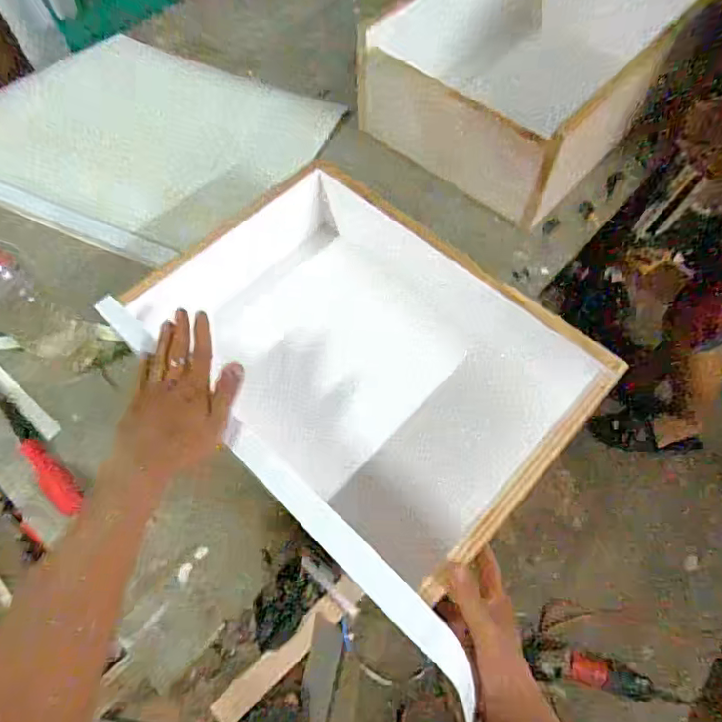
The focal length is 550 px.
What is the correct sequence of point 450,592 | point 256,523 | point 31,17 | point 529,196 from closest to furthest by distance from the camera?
1. point 450,592
2. point 256,523
3. point 529,196
4. point 31,17

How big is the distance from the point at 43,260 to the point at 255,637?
558 millimetres

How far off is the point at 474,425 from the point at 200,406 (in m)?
0.286

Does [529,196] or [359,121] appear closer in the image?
[529,196]

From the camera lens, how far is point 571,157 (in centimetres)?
79.5

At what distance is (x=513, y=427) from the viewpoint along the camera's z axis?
56.6 cm

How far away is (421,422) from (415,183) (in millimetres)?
408

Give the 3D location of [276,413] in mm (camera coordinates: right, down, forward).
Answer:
(-95, 59, 618)

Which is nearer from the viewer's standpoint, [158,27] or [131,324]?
[131,324]

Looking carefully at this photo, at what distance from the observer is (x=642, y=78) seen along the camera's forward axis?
0.762 meters

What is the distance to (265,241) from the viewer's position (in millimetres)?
694

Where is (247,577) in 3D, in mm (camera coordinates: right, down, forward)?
(-118, 224, 566)

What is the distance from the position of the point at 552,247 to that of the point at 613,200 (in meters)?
0.130

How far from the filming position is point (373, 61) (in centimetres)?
76.9

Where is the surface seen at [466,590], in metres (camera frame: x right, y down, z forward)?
(0.091, 0.198, 0.470)

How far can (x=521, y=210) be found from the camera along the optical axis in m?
0.739

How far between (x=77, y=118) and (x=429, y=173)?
0.557 metres

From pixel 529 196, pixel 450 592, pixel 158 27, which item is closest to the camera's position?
pixel 450 592

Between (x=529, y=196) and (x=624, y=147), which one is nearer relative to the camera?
(x=529, y=196)

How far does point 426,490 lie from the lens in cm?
57.9

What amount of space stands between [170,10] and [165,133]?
1.121 feet

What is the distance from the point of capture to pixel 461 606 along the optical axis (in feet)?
1.527

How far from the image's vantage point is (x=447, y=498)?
56.7 cm
